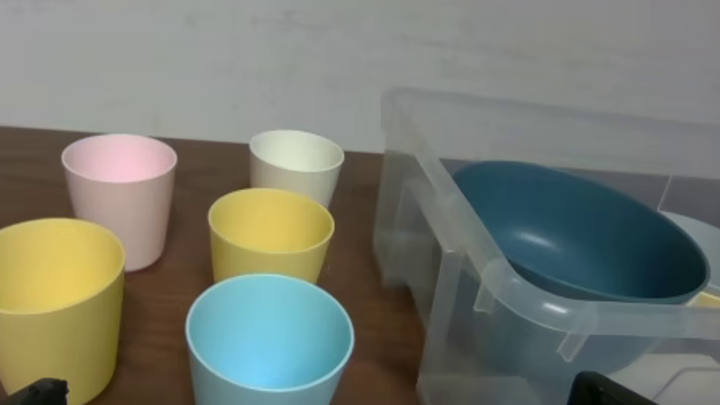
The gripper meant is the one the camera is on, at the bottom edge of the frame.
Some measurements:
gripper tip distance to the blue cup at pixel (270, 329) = 18.4 centimeters
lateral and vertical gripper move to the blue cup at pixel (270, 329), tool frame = Left 2.0 centimeters; down 10.2 centimeters
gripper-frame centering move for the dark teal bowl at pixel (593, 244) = Right 22.0 centimeters; down 12.0 centimeters
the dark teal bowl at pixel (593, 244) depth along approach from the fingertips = 27.8 centimeters
